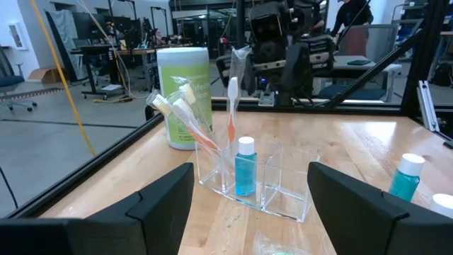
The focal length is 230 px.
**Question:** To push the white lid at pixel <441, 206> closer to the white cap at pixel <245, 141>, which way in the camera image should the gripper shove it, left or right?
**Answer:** Left.

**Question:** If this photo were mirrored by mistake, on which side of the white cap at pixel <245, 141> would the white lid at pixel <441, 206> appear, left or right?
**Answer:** Left.

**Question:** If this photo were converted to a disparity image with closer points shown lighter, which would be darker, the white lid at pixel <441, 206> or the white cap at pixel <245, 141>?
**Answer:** The white cap.

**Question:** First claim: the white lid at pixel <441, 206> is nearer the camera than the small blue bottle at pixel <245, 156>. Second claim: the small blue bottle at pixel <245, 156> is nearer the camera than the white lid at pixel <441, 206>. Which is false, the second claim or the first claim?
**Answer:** The second claim.

